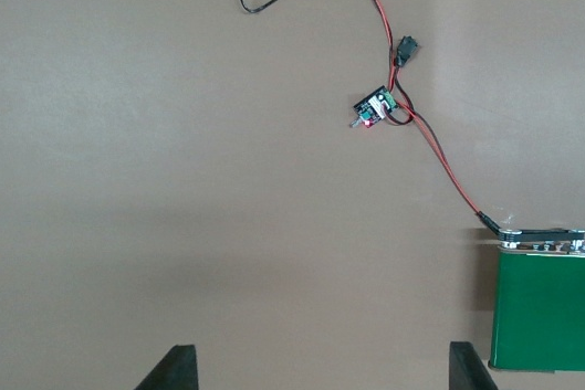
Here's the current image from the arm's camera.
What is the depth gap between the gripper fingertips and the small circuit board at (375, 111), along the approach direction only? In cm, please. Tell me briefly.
Something like 41.2 cm.
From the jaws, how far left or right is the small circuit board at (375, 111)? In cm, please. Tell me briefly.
Roughly 3.9 cm right for the small circuit board at (375, 111).
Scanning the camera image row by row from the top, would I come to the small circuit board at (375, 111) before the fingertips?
Yes.
